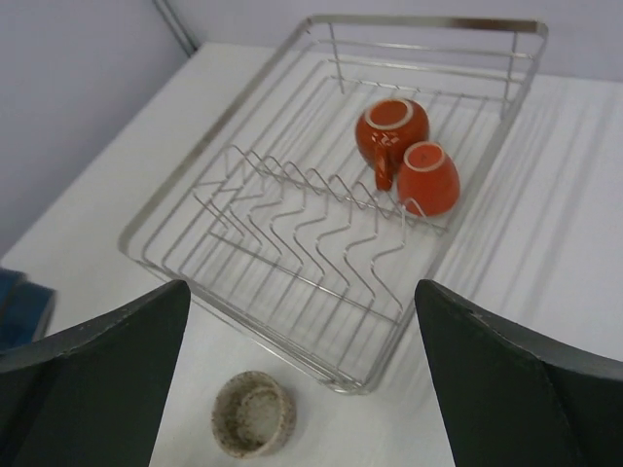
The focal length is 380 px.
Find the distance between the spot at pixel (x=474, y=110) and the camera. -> roughly 48.1 cm
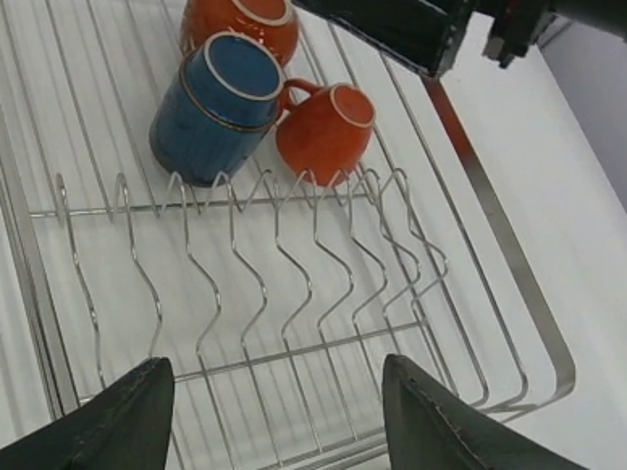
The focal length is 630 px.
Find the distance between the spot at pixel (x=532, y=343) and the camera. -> roughly 57.0 cm
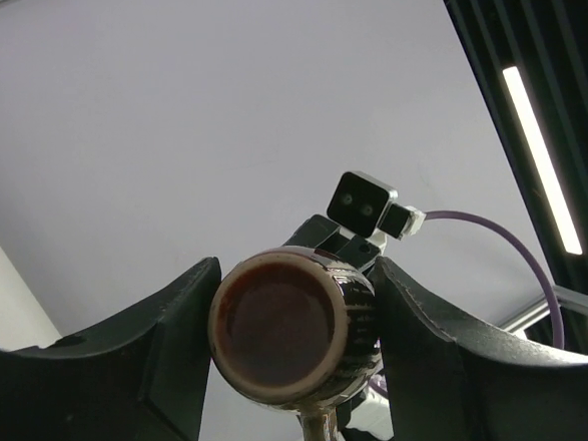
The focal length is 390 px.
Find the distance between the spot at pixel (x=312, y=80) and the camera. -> roughly 73.8 cm
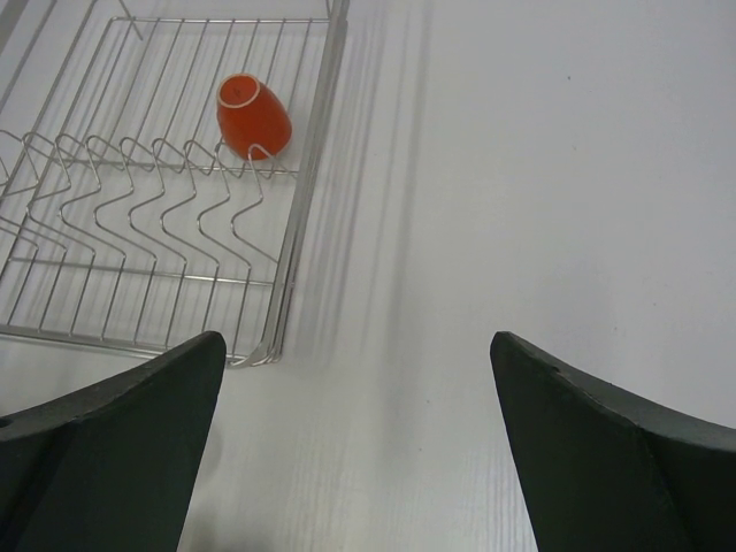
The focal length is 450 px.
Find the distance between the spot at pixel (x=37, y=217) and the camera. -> roughly 45.8 cm
